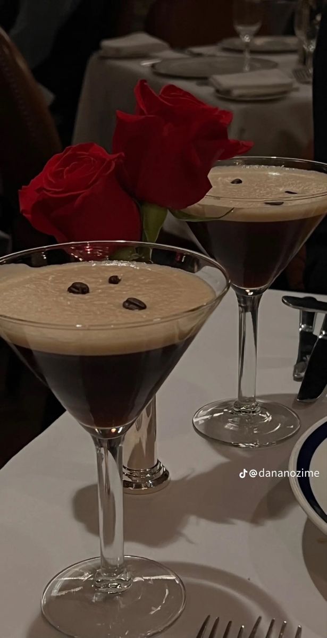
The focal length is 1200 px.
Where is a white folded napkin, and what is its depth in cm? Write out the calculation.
Pixel: (253, 83)
Endpoints: (212, 84), (294, 82)
Size in pixels = sqrt((294 - 212)**2 + (84 - 82)**2) = 82 px
Real size ~ 16.3 cm
Distance from the camera = focal length * real size / size in pixels = 1200 * 16.3 / 82 = 238.5 cm
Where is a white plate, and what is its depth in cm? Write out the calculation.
Pixel: (207, 66)
Endpoints: (152, 68), (276, 63)
Size in pixels = sqrt((276 - 152)**2 + (68 - 63)**2) = 124 px
Real size ~ 28.0 cm
Distance from the camera = focal length * real size / size in pixels = 1200 * 28.0 / 124 = 271.0 cm
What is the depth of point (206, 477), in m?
1.235
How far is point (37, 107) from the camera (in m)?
2.166
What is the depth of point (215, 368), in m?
1.394
